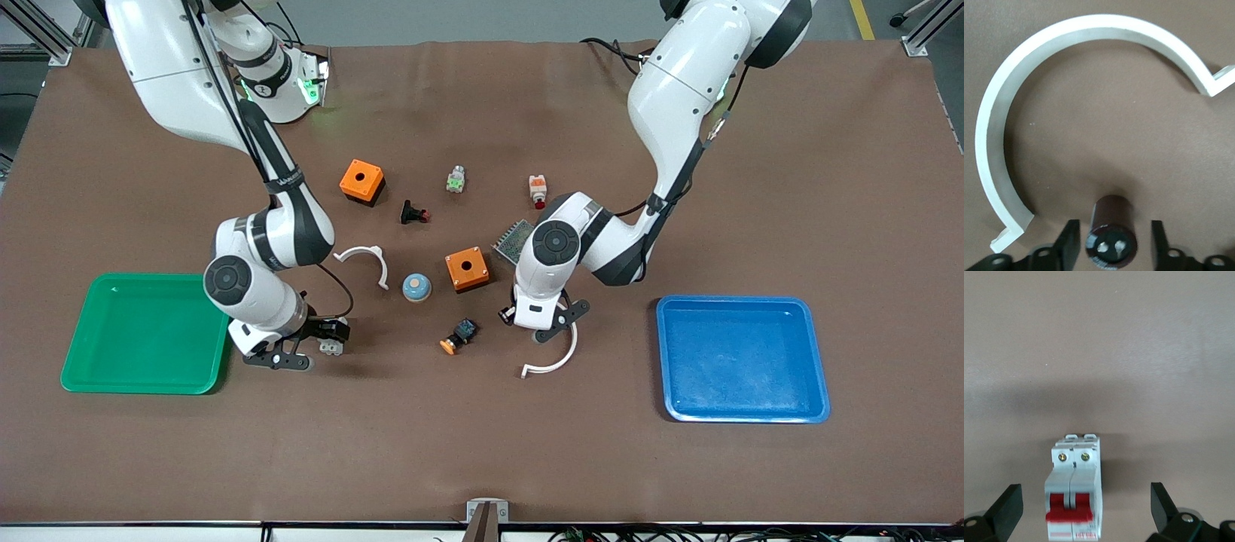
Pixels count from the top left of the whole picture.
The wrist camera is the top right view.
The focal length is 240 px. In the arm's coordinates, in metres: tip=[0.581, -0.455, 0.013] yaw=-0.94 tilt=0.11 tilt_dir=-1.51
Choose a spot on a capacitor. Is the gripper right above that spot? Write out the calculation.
Capacitor: pixel (1111, 240)
Spot straight below the gripper: (1114, 242)
Gap right in the image ≈ -0.002 m
Gap up in the image ≈ 0.018 m
Image right, in the arm's axes = (cos(yaw), sin(yaw)) = (cos(-0.94), sin(-0.94)) = (0.590, -0.808)
Image up, in the arm's axes = (-sin(yaw), cos(yaw)) = (0.808, 0.590)
Move = gap right · image right + gap up · image up = -0.002 · (0.590, -0.808) + 0.018 · (0.808, 0.590) = (0.013, 0.012) m
Goal = tip + move = (0.581, -0.455) + (0.013, 0.012) = (0.594, -0.443) m
Distance to move = √(0.013² + 0.012²) = 0.018 m
Lined up (within 0.02 m)? 0.018 < 0.02, so yes
